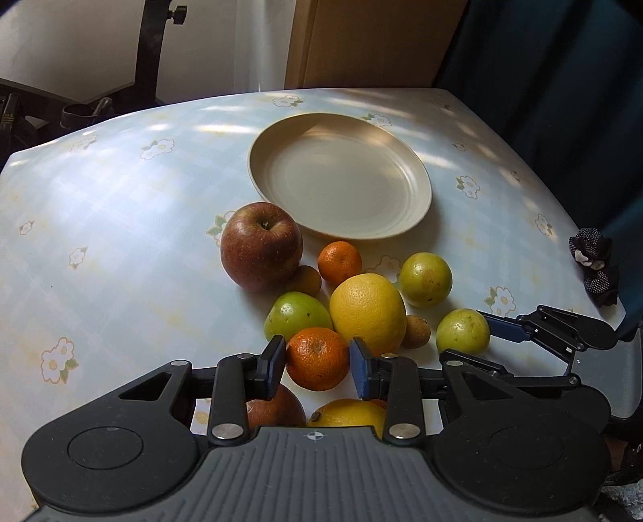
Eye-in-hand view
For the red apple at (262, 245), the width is 6.3 cm.
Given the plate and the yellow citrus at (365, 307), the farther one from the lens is the plate.
